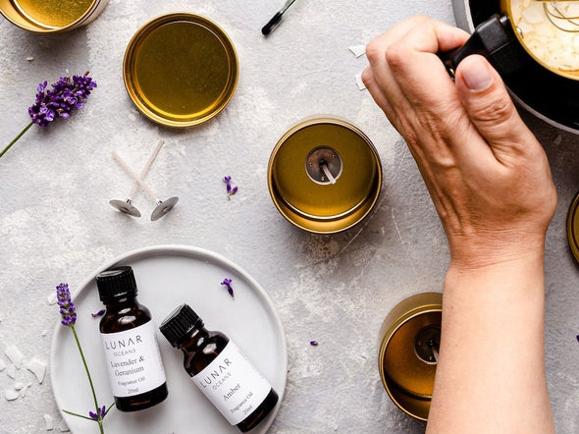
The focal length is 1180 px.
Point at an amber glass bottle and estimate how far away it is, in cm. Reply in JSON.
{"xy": [130, 343], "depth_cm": 62.7}
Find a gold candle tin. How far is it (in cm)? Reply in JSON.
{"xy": [411, 352], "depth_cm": 64.7}
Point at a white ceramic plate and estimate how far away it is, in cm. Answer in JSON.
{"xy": [184, 397], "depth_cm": 65.6}
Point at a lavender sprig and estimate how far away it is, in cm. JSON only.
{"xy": [98, 409], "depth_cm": 64.4}
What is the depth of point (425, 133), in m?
0.576
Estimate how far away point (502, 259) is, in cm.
58.4
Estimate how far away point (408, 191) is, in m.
0.674
